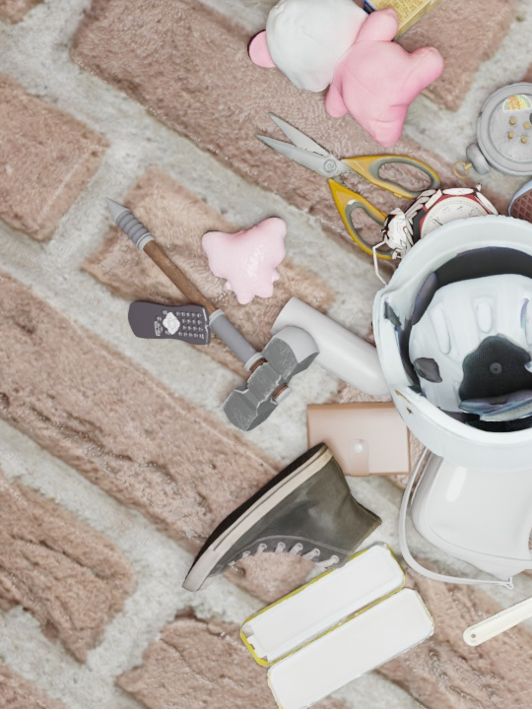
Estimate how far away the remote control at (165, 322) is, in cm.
104.2
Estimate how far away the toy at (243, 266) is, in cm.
104.4
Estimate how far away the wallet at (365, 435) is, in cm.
106.0
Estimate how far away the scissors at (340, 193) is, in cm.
105.2
